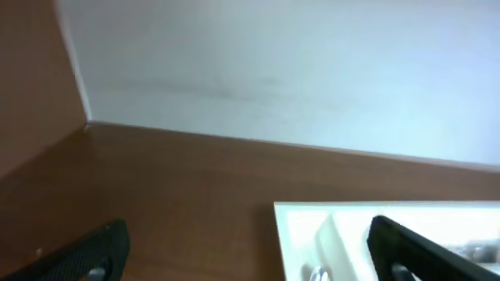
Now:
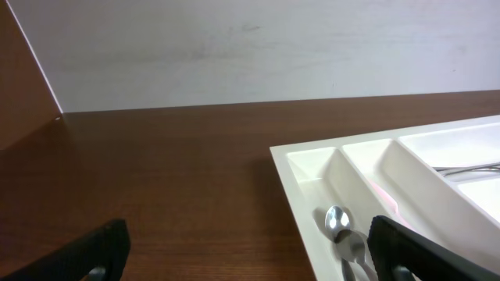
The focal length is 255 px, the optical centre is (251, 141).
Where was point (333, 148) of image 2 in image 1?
[327, 213]
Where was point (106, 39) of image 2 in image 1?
[143, 67]
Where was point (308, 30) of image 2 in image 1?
[323, 90]
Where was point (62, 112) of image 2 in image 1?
[91, 118]
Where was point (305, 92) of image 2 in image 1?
[312, 141]
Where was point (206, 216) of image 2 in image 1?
[212, 257]
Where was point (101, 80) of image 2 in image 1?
[132, 99]
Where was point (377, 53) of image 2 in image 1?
[382, 119]
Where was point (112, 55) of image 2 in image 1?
[145, 80]
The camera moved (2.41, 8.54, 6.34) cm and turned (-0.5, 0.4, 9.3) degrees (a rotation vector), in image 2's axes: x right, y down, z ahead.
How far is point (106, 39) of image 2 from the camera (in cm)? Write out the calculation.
In image 1: (143, 67)
Lens distortion: small
With the camera's turn undone = (143, 67) rotated by (0.5, -0.4, -9.3) degrees = (130, 83)
Disparity in y = 83 - 39 = 44 px
Pixels from centre = 83 - 141 = -58 px
Depth = (focal length × move down - pixels from centre × move ahead) / disparity = (255 × 8.54 - (-58) × 6.34) / 44 = (2177.7 - (-367.72)) / 44 = 2545.42 / 44 = 57.9 cm
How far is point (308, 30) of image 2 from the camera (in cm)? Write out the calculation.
In image 1: (323, 90)
Lens distortion: small
With the camera's turn undone = (323, 90) rotated by (0.5, -0.4, -9.3) degrees = (312, 77)
Disparity in y = 77 - 30 = 47 px
Pixels from centre = 77 - 141 = -64 px
Depth = (focal length × move down - pixels from centre × move ahead) / disparity = (255 × 8.54 - (-64) × 6.34) / 47 = (2177.7 - (-405.76)) / 47 = 2583.46 / 47 = 55.0 cm
